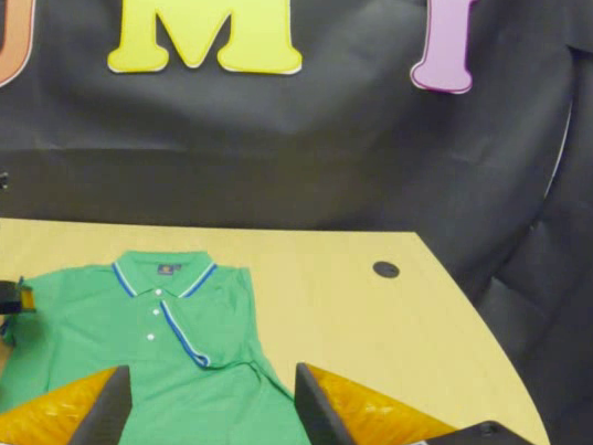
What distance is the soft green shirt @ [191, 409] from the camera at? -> 0.340 meters
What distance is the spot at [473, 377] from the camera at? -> 0.441 meters
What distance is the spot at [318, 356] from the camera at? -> 0.462 meters
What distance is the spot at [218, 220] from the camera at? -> 0.735 meters
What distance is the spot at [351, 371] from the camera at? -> 0.442 meters
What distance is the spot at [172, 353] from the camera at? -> 0.411 meters
